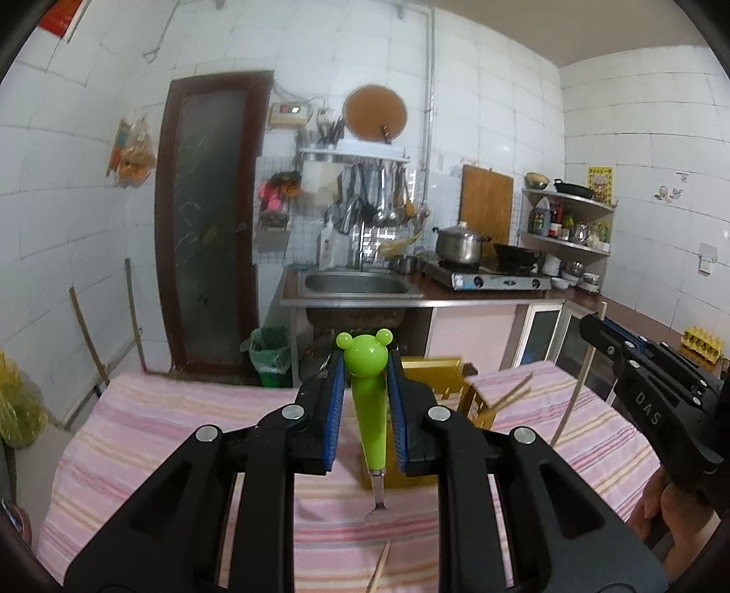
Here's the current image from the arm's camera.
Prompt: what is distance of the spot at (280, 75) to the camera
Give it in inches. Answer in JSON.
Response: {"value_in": 46.7}

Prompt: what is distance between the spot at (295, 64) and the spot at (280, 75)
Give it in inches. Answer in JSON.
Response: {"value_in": 4.5}

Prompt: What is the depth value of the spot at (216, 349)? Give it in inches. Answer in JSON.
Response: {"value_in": 63.2}

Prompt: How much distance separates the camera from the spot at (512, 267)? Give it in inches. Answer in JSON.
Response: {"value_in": 56.7}

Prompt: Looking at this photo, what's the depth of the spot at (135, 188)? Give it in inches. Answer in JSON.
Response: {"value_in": 46.0}

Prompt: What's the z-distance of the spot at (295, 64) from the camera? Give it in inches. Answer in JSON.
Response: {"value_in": 46.5}

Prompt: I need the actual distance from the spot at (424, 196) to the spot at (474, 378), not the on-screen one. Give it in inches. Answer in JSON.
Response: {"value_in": 48.4}

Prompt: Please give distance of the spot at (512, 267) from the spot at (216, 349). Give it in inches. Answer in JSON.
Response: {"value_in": 73.4}

